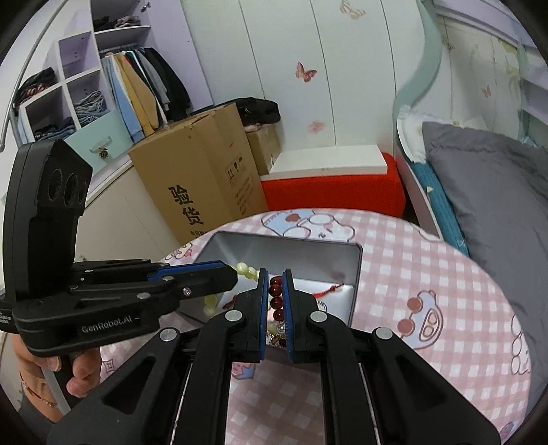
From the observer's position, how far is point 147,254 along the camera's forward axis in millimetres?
912

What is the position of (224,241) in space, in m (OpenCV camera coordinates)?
(-0.051, 0.019, 0.215)

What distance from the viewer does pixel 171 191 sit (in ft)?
2.775

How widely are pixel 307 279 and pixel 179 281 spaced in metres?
0.141

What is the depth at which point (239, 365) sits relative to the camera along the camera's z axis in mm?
162

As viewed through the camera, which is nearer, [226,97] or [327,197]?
[327,197]

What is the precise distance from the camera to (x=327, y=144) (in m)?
1.251

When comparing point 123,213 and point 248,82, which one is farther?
point 248,82

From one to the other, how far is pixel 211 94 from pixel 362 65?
0.951 m

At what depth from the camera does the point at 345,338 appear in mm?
65

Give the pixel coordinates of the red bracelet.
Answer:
(276, 296)

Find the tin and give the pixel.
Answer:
(353,274)

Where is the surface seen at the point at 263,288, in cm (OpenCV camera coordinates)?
(-0.5, 3.2, 9.9)

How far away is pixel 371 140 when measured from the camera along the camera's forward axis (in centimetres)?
114.7

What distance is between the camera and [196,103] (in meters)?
1.144

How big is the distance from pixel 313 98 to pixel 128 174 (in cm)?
107.1

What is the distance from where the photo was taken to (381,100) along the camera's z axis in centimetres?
95.7

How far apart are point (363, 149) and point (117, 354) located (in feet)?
4.430

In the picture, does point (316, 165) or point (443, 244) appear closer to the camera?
point (443, 244)
